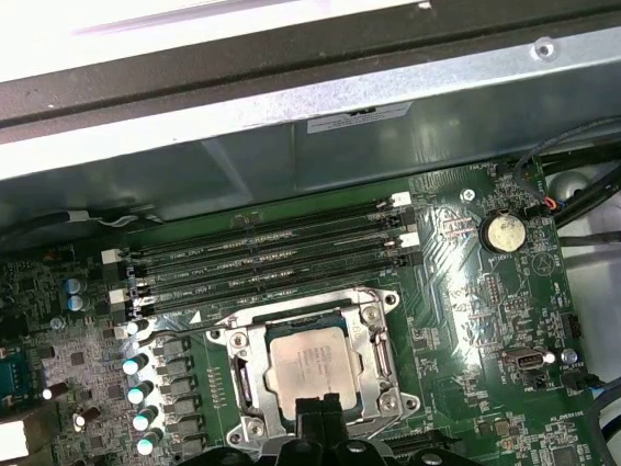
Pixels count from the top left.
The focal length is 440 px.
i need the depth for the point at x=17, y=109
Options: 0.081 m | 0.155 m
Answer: 0.081 m
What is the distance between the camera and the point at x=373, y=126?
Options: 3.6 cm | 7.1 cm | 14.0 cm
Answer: 14.0 cm
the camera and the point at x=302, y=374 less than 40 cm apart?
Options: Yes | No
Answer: Yes
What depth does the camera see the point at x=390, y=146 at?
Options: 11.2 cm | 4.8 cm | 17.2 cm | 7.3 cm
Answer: 17.2 cm
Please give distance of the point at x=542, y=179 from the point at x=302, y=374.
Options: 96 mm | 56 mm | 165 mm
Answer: 165 mm
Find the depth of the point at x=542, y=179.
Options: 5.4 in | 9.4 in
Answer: 9.4 in
